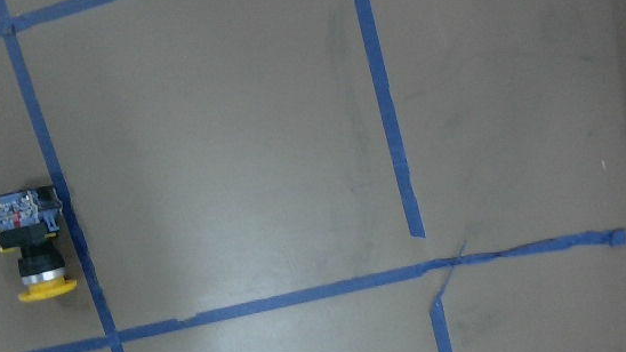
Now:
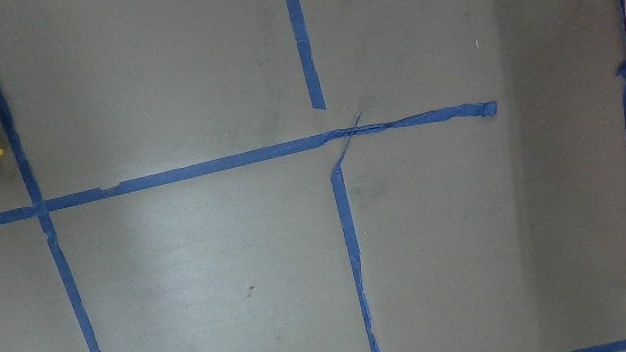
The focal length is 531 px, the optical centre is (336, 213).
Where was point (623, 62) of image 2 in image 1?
out of view
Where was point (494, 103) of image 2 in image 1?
[622, 230]
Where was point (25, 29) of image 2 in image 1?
[102, 155]
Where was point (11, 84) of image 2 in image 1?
[87, 211]
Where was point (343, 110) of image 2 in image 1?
[445, 238]
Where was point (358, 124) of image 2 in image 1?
[462, 253]
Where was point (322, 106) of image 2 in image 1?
[421, 234]
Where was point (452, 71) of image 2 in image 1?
[573, 195]
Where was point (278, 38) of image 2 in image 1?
[373, 162]
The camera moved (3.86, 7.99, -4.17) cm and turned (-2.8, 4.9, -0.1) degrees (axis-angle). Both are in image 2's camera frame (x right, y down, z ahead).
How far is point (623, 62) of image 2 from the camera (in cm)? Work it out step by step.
In image 1: out of view, so can't triangulate
Depth: about 40.4 cm
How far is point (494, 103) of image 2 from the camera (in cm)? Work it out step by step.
In image 1: (622, 230)
Lens distortion: small
Corrected for the turn = (622, 230) rotated by (2.8, -4.9, 0.1) degrees = (566, 204)
Shift in y = 204 - 103 = 101 px
Pixels from centre = 204 - 213 = -9 px
Depth = (focal length * move down - pixels from centre * move ahead) / shift = (531 * 7.99 - (-9) * (-4.17)) / 101 = (4242.69 - 37.53) / 101 = 4205.16 / 101 = 41.6 cm
